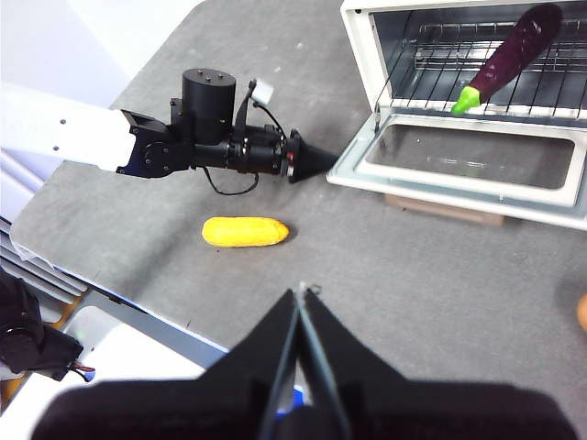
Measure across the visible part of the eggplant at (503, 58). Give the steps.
Real size ≈ 3.5 cm
Endpoints: (494, 51), (520, 72)
Size in the image = √((520 − 494)² + (72 − 51)²) = 33 px
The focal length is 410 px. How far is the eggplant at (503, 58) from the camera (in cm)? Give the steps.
Distance = focal length × real size ÷ size in the image = 410 × 3.5 ÷ 33 = 43.5 cm
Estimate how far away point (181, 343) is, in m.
0.559
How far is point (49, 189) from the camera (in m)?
0.870
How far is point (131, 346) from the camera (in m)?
0.579
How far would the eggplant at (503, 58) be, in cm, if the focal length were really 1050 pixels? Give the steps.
Distance = focal length × real size ÷ size in the image = 1050 × 3.5 ÷ 33 = 111.4 cm
